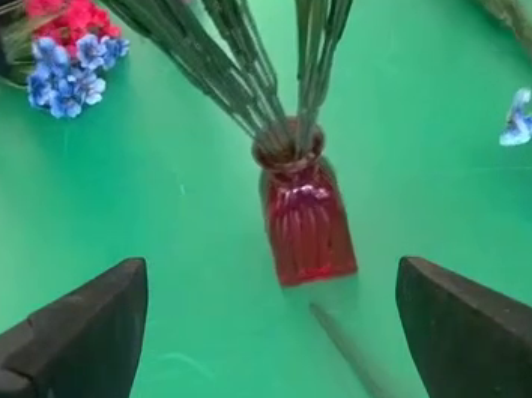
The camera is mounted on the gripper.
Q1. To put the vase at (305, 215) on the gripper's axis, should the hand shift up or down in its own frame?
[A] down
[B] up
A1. A

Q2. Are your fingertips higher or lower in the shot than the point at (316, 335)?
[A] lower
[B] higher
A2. B

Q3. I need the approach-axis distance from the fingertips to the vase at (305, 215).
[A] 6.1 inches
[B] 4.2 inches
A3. A

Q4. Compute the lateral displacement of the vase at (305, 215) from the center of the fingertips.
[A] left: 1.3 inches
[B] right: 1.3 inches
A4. B

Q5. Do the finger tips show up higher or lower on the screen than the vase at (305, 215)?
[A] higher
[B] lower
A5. B

